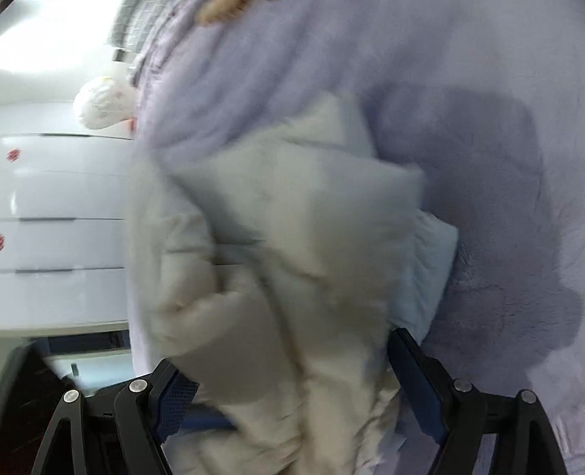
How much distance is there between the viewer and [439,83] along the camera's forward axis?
10.0cm

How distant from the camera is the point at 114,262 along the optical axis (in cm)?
159.0

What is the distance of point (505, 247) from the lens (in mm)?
91

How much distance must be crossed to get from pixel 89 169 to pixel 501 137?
7.642ft

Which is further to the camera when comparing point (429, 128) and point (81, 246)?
point (81, 246)

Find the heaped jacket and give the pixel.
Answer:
(288, 245)

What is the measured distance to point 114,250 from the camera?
5.262 ft

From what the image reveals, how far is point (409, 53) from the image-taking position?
0.345ft

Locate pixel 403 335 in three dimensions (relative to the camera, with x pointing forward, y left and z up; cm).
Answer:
(9.7, -4.7, -4.1)

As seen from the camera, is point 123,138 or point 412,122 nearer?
point 412,122

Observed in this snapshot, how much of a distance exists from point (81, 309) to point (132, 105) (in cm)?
161.7

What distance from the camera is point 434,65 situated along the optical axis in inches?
3.89

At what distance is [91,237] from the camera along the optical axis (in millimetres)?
1492

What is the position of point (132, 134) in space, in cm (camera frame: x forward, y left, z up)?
(188.5, 142.8, 96.3)

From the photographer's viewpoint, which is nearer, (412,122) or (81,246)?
(412,122)

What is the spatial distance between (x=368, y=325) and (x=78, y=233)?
6.785ft

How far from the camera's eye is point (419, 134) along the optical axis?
0.123m

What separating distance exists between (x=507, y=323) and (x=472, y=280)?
0.029m
